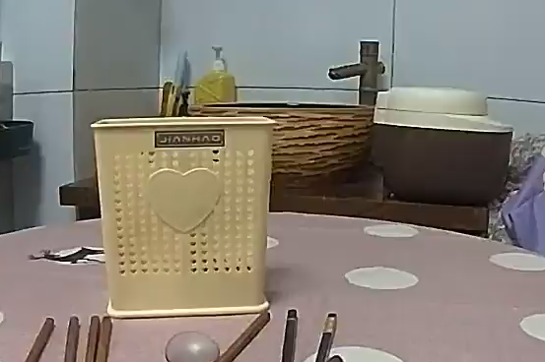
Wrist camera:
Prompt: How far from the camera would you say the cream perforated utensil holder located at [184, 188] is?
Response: Approx. 17.7 inches

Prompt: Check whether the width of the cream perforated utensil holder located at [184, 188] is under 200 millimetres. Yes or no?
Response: Yes

